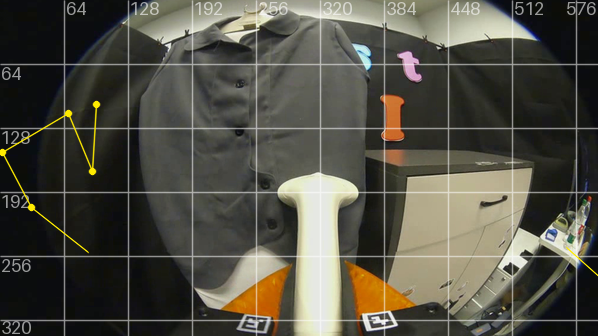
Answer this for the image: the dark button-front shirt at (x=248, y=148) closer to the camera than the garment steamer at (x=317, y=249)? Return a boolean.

False

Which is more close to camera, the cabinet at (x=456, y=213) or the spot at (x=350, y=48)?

cabinet at (x=456, y=213)

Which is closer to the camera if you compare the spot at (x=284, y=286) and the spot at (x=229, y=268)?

spot at (x=284, y=286)

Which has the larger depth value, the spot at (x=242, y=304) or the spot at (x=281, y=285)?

spot at (x=281, y=285)

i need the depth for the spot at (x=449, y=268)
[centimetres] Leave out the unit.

34.8

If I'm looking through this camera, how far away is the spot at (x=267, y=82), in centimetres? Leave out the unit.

32.4

